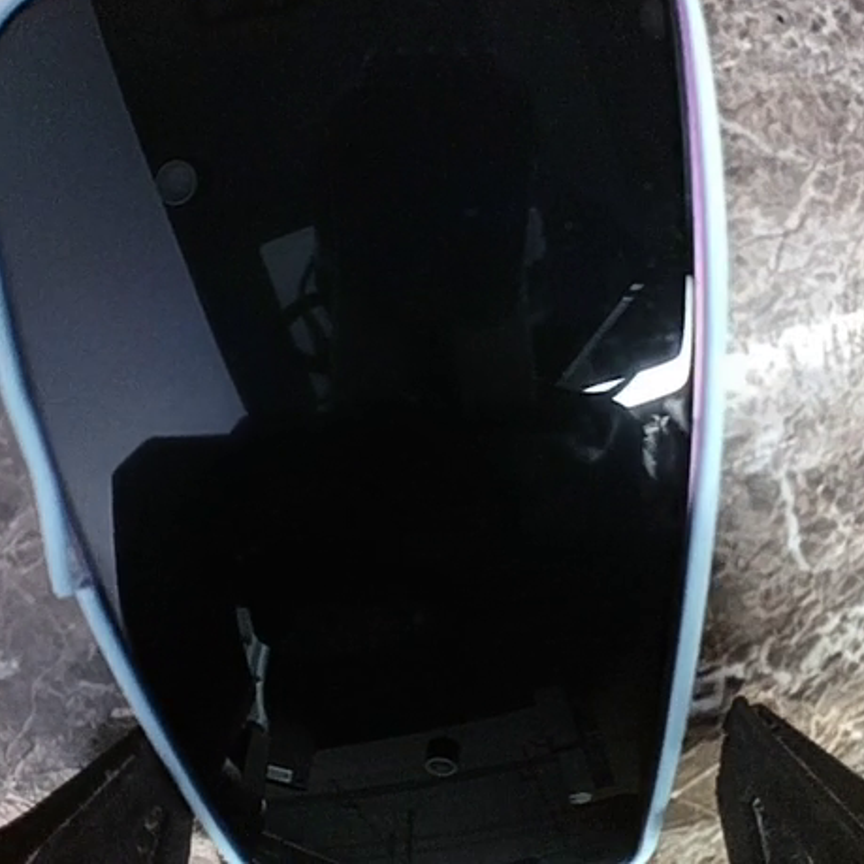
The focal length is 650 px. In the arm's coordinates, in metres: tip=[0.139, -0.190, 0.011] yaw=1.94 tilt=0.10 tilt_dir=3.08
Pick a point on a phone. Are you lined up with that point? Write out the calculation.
Phone: at (349, 243)
Where the gripper would land: (459, 756)
Error right in the picture ≈ -0.010 m
Error up in the picture ≈ 0.077 m
Picture right, in the arm's axes = (cos(yaw), sin(yaw)) = (cos(1.94), sin(1.94)) = (-0.361, 0.933)
Picture up, in the arm's axes = (-sin(yaw), cos(yaw)) = (-0.933, -0.361)
Move = error right * picture right + error up * picture up = -0.010 * (-0.361, 0.933) + 0.077 * (-0.933, -0.361) = (-0.068, -0.037) m
Goal = tip + move = (0.139, -0.190) + (-0.068, -0.037) = (0.071, -0.227) m
Distance to move = sqrt((-0.068)^2 + (-0.037)^2) = 0.077 m
Lined up (within 0.02 m)? 0.077 >= 0.02, so no
